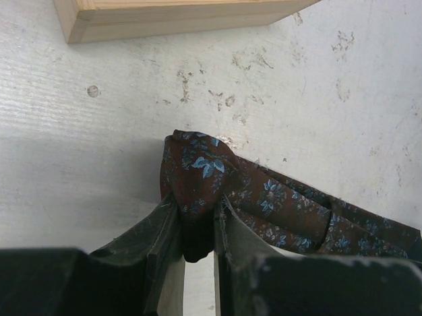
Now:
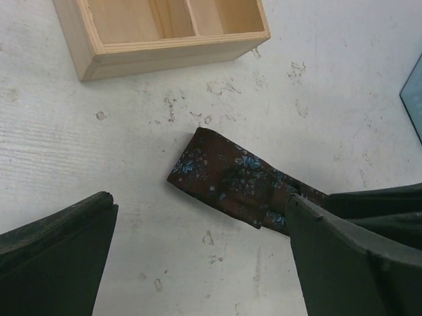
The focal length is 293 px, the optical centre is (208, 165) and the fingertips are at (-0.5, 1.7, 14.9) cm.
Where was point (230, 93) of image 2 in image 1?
[260, 68]
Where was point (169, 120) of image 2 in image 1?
[182, 99]
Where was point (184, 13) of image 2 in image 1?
out of view
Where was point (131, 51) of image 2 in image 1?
[132, 7]
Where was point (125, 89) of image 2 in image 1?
[128, 56]
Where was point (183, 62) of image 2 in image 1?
[204, 25]
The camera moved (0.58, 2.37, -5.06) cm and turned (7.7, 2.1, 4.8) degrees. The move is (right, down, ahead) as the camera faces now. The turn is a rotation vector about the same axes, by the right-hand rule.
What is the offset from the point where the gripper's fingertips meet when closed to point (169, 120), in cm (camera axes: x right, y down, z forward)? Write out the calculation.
In image 1: (182, 99)
Lens distortion: small
With the camera's turn undone = (182, 99) rotated by (-7.7, -2.1, -4.8) degrees = (168, 142)
Shift in y = 142 - 120 = 22 px
Pixels from centre = 142 - 165 = -23 px
Depth = (focal length × move down - pixels from centre × move ahead) / shift = (293 × 2.37 - (-23) × (-5.06)) / 22 = (694.41 - 116.38) / 22 = 578.03 / 22 = 26.3 cm
Right of the camera = (x - centre x) × depth / focal length = (169 - 208) × 26.3 / 293 = -3.5 cm
Down from the camera = (y - centre y) × depth / focal length = (120 - 165) × 26.3 / 293 = -4.0 cm
Offset = (right, down, depth) - fingertips = (-3.5, -4.0, 26.3) - (-0.5, 1.7, 14.9) = (-3.0, -5.7, 11.4) cm
If I closed now, would that point be between the fingertips? no
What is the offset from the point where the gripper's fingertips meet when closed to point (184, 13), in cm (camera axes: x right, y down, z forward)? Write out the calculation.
In image 1: out of view, so can't triangulate
Depth ≈ 21.9 cm
Right of the camera = (x - centre x) × depth / focal length = (184 - 208) × 21.9 / 293 = -1.8 cm
Down from the camera = (y - centre y) × depth / focal length = (13 - 165) × 21.9 / 293 = -11.4 cm
Offset = (right, down, depth) - fingertips = (-1.8, -11.4, 21.9) - (-0.5, 1.7, 14.9) = (-1.3, -13.1, 7.0) cm
If I closed now, would that point be between the fingertips? no
